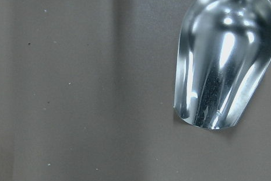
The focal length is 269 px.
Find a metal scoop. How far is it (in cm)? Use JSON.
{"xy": [226, 56], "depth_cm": 28.3}
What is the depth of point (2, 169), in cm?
31.4
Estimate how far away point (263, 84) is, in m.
0.31
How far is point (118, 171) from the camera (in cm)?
30.9
